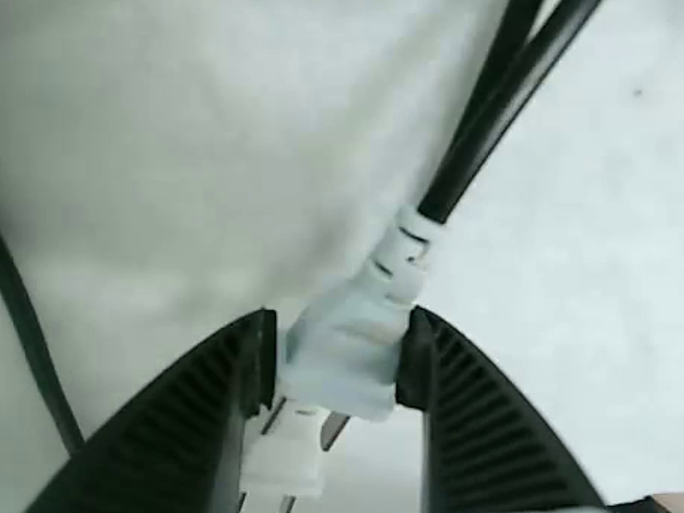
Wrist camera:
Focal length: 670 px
The white two-prong plug at (343, 347) sits 12.8 centimeters from the camera.
From the point at (514, 27) to the white two-prong plug at (343, 347) it is 6.4 centimeters.
The estimated depth of the point at (503, 280) from the camera is 15.1 centimeters.
Of the point at (653, 469) and the point at (147, 68), the more distant from the viewpoint is the point at (653, 469).
In terms of distance to the camera, between the point at (511, 211) and the point at (514, 27) the larger belongs to the point at (511, 211).
From the viewpoint of this photo, the point at (34, 272) is 13.8 centimeters away.
The point at (396, 126) is at a depth of 12.2 centimeters.
